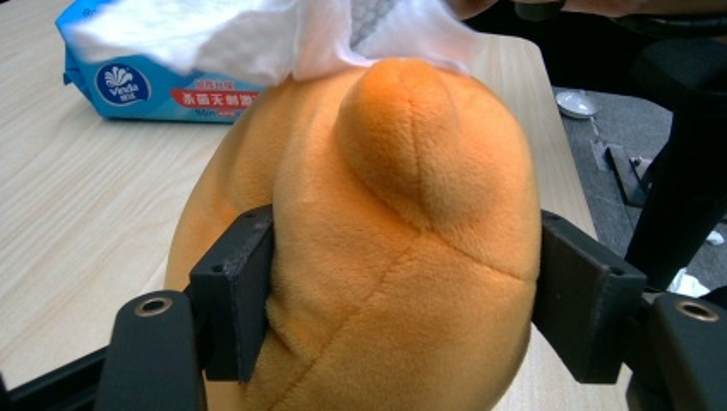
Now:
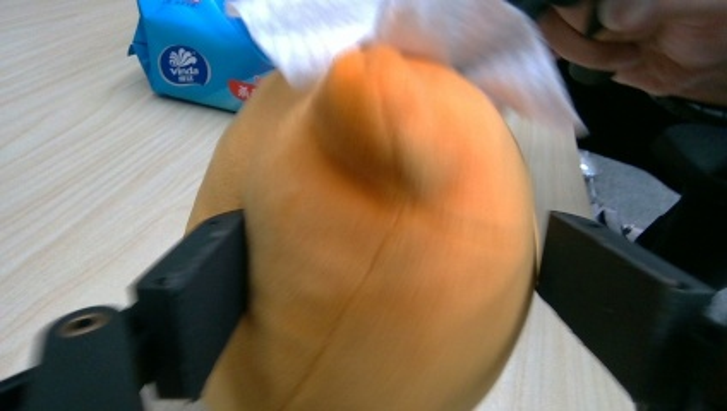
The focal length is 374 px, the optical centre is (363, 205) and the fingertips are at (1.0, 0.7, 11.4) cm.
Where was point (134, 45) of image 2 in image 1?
[68, 73]
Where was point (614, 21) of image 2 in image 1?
out of view
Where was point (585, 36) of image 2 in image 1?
out of view
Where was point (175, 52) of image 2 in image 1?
[109, 71]
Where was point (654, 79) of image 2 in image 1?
[606, 2]
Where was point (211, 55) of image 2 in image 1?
[146, 68]
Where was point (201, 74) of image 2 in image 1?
[141, 89]
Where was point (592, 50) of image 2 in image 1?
out of view
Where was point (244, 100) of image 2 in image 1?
[192, 107]
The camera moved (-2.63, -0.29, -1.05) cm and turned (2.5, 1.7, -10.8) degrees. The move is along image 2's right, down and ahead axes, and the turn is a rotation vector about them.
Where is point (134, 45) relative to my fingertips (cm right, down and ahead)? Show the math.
Match in image 1: (68, 73)
Lens distortion: small
Without the rotation = (68, 73) rotated by (-2.5, -1.7, 10.8) degrees = (84, 34)
Shift in x = 84 - 134 = -50 px
Pixels from centre = 84 - 363 = -279 px
Depth = (focal length * move right - pixels from centre * move ahead) / shift = (374 * (-2.63) - (-279) * (-1.05)) / (-50) = (-983.62 - 292.95) / (-50) = -1276.57 / (-50) = 25.5 cm
Right of the camera: about -15.8 cm
Down from the camera: about -11.1 cm
Offset = (right, down, depth) - fingertips = (-15.8, -11.1, 25.5) - (1.0, 0.7, 11.4) = (-16.8, -11.8, 14.1) cm
Would closing now pinch that exact spot? no
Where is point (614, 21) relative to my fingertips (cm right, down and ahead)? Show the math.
Match in image 1: out of view, so can't triangulate
Depth: about 15.5 cm
Right of the camera: about 10.5 cm
Down from the camera: about -7.8 cm
Offset = (right, down, depth) - fingertips = (10.5, -7.8, 15.5) - (1.0, 0.7, 11.4) = (9.5, -8.5, 4.1) cm
Would closing now pinch that exact spot? no
